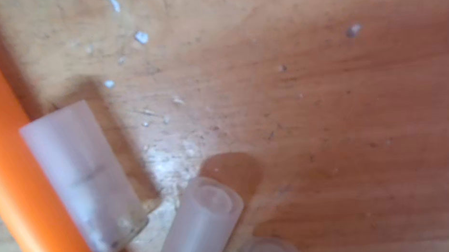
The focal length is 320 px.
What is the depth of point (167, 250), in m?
0.09
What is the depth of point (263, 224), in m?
0.09
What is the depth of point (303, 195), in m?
0.09
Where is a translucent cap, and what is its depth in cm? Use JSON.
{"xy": [65, 138], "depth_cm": 7.8}
